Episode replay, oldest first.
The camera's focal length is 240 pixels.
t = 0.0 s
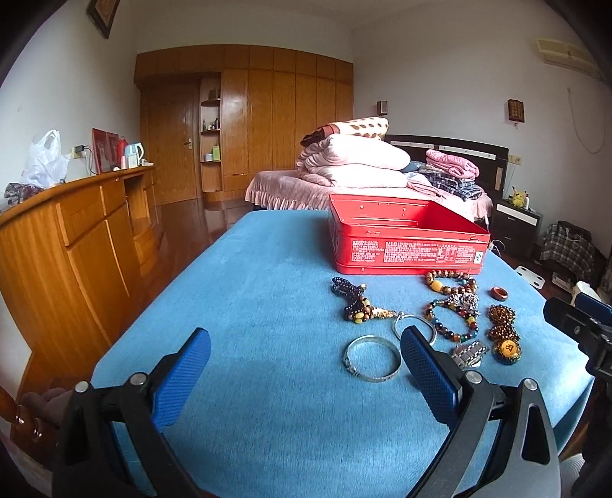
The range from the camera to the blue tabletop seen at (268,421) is 0.13 metres.
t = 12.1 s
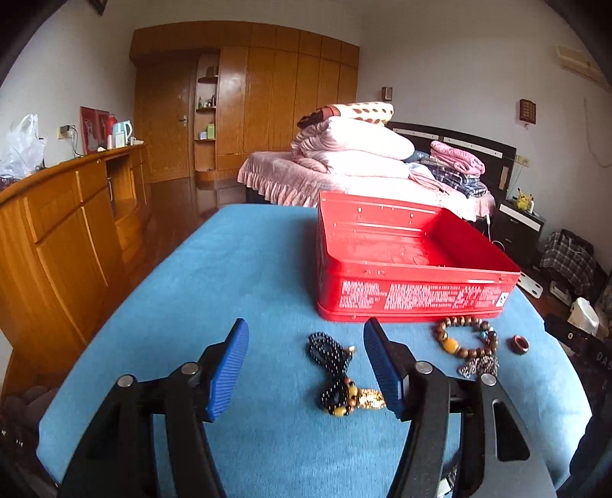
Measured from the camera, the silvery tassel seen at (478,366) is 0.16 metres away.
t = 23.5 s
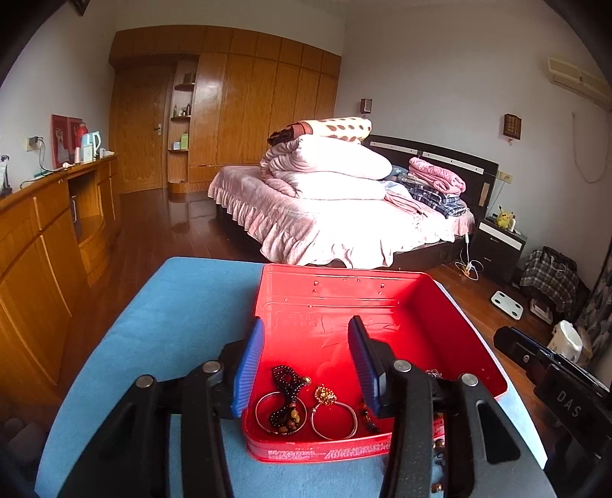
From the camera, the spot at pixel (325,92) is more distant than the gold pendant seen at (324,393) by 2.93 metres.
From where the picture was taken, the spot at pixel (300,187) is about 1.08 metres away.
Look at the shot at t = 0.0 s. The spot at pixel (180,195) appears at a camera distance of 3.34 metres.
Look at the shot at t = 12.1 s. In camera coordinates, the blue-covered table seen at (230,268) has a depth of 0.28 metres.
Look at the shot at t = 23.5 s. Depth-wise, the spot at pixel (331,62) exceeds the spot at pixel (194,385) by 2.80 metres.
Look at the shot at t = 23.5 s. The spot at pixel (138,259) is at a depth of 1.34 metres.
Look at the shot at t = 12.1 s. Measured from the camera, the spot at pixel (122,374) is 0.13 metres away.
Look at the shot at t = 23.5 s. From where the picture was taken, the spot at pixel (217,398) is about 0.06 metres away.
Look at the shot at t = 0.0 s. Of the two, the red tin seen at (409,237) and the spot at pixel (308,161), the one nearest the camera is the red tin seen at (409,237).
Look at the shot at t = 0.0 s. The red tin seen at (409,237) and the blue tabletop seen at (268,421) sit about 0.26 metres from each other.
